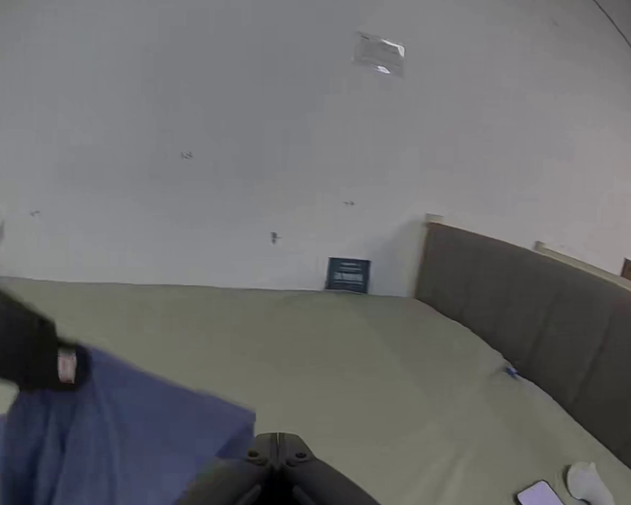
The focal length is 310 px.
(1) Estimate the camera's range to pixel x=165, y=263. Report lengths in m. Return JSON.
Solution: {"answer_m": 1.030}
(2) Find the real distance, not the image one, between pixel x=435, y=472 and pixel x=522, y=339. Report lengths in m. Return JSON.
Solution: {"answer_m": 0.452}
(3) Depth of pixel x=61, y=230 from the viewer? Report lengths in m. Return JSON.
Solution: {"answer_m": 0.899}
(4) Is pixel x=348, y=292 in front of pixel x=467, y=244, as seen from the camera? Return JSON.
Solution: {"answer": false}
